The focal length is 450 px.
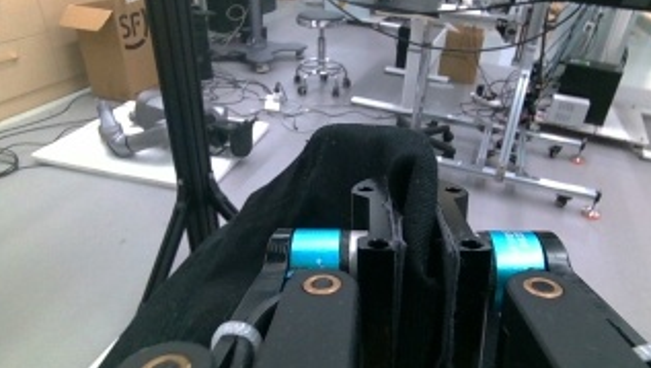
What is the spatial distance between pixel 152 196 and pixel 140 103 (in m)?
0.49

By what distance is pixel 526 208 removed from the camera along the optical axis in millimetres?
1897

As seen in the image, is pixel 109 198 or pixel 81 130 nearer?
pixel 109 198

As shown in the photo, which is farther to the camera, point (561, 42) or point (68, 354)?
point (561, 42)

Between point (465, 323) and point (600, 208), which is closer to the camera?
point (465, 323)

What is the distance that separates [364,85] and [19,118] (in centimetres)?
202.4

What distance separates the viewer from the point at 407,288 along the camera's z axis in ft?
0.28

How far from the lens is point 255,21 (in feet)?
11.46

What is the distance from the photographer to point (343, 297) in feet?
0.22

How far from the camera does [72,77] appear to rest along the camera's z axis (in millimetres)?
2782

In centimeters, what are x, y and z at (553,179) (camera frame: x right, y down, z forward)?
(112.6, -2.1, 211.1)

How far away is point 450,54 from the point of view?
3.24m

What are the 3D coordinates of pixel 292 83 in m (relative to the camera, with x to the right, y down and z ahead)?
(-0.218, -0.689, 3.108)

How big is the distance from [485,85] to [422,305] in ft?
10.70

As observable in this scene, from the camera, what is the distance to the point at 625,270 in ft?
5.12

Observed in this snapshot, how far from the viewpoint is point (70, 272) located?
1531 millimetres

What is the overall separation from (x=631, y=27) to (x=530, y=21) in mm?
1144

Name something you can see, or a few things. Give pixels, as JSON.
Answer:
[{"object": "cloth", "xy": [380, 179]}]
